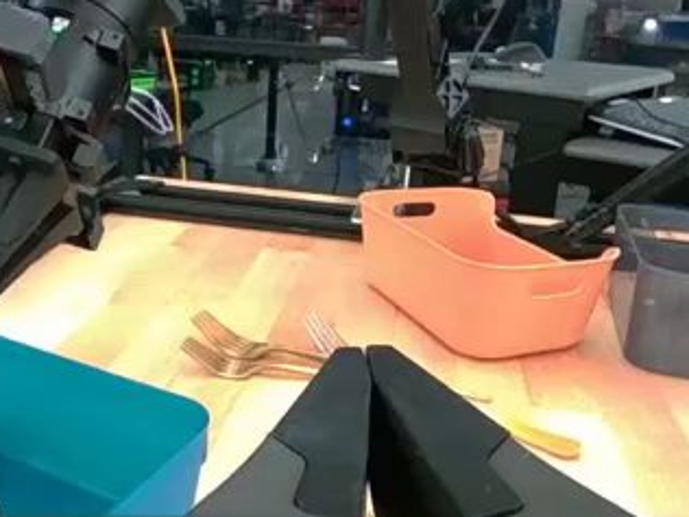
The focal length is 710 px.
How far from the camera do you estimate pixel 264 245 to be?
0.73 meters

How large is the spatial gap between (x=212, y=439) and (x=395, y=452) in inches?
13.51

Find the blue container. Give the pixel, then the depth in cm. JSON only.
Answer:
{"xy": [92, 406], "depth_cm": 33.9}

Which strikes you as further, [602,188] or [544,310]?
[602,188]

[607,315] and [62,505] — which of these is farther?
[607,315]

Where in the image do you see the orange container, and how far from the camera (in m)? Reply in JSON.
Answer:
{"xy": [485, 278], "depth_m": 0.499}

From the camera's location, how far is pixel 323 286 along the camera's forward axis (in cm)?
64.3

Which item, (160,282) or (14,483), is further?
(160,282)

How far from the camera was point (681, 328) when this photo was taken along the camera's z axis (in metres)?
0.52

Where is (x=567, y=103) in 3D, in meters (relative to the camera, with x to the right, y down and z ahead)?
(0.323, -0.226, 1.049)

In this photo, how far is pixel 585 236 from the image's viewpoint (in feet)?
2.42

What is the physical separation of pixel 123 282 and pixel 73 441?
27.4 cm

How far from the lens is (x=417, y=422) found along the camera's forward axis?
0.08 m

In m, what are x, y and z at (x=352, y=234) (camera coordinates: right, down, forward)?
(0.006, -0.026, 0.769)

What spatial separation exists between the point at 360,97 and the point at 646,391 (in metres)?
0.82

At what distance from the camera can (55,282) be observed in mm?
594

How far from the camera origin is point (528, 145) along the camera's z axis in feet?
3.59

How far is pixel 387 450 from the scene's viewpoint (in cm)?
8.4

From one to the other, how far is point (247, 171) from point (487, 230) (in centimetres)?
323.5
